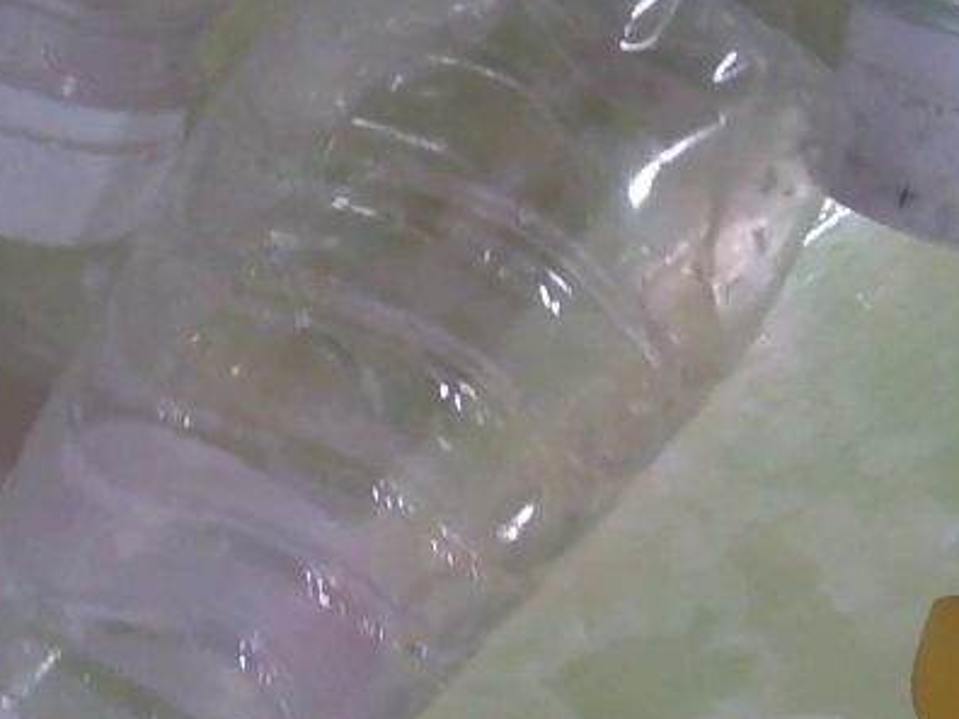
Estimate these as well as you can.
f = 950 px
how much further does the gripper need to advance to be level with the slanting bottle at pixel (x=490, y=211)
I need it in centimetres. Round it. Return JSON. Answer: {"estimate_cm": 5}
